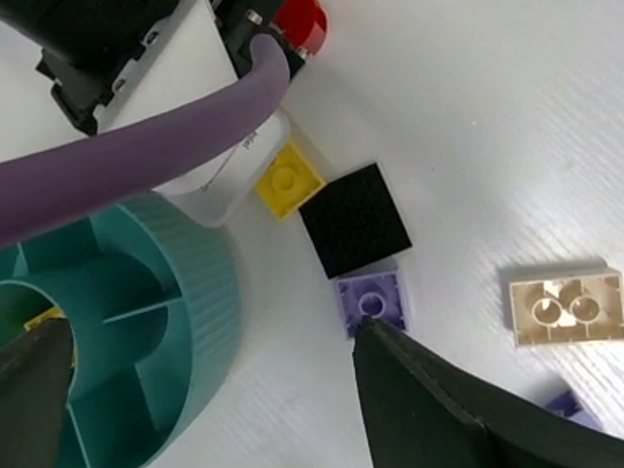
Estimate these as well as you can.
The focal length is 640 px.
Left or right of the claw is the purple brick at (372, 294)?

Right

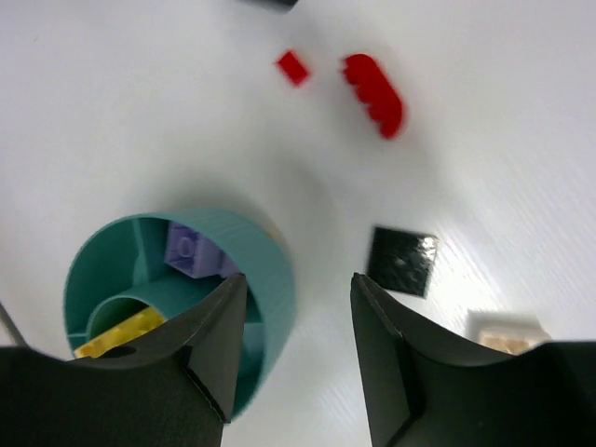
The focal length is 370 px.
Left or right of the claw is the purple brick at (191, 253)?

Left

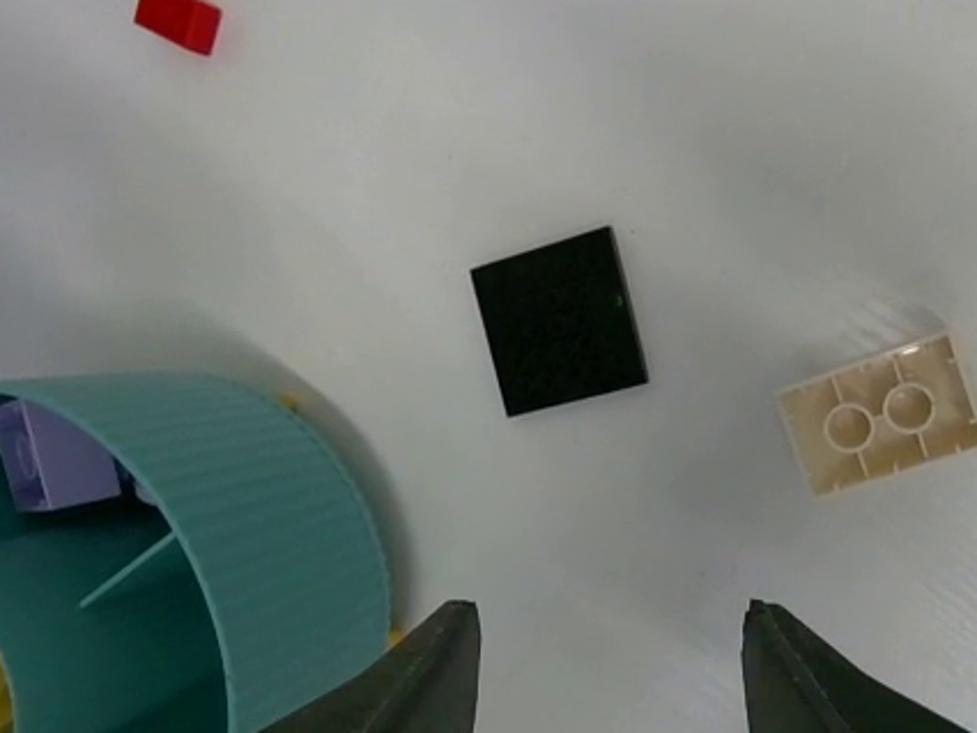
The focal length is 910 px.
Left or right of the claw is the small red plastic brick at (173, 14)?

Left

